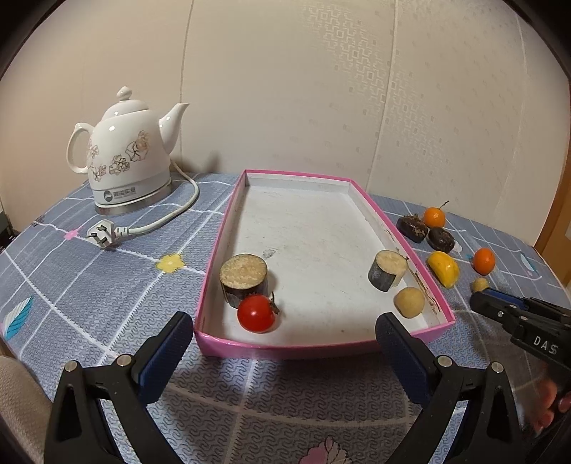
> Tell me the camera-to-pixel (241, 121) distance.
35 centimetres
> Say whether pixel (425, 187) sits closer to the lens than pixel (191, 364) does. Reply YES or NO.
NO
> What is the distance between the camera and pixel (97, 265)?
17 centimetres
